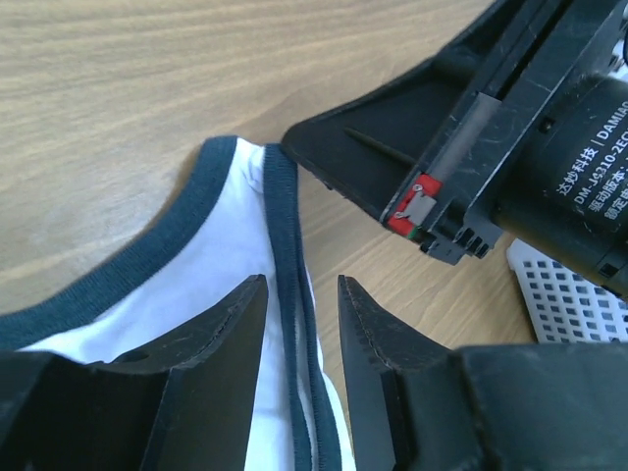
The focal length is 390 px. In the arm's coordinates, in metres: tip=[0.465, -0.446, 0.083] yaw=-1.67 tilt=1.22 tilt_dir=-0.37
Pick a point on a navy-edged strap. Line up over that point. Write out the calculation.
Navy-edged strap: pixel (285, 226)
Spot straight below the gripper: (273, 288)
Gap right in the picture ≈ 0.021 m
Gap up in the picture ≈ 0.037 m
Picture right, in the arm's axes = (cos(yaw), sin(yaw)) = (cos(-1.67), sin(-1.67)) = (-0.099, -0.995)
Picture up, in the arm's axes = (-sin(yaw), cos(yaw)) = (0.995, -0.099)
Move = gap right · picture right + gap up · picture up = 0.021 · (-0.099, -0.995) + 0.037 · (0.995, -0.099) = (0.035, -0.025) m
Goal = tip + move = (0.465, -0.446) + (0.035, -0.025) = (0.500, -0.471) m
Length of the move = √(0.035² + (-0.025)²) = 0.043 m
Lined up already (within 0.02 m)? 0.043 ≥ 0.02, so no
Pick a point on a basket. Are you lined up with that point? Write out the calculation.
Basket: pixel (559, 294)
Spot straight below the gripper: (273, 288)
Gap right in the picture ≈ 0.273 m
Gap up in the picture ≈ 0.010 m
Picture right, in the arm's axes = (cos(yaw), sin(yaw)) = (cos(-1.67), sin(-1.67)) = (-0.099, -0.995)
Picture up, in the arm's axes = (-sin(yaw), cos(yaw)) = (0.995, -0.099)
Move = gap right · picture right + gap up · picture up = 0.273 · (-0.099, -0.995) + 0.010 · (0.995, -0.099) = (-0.017, -0.273) m
Goal = tip + move = (0.465, -0.446) + (-0.017, -0.273) = (0.448, -0.719) m
Length of the move = √((-0.017)² + (-0.273)²) = 0.274 m
Lined up (within 0.02 m)? 0.274 ≥ 0.02, so no
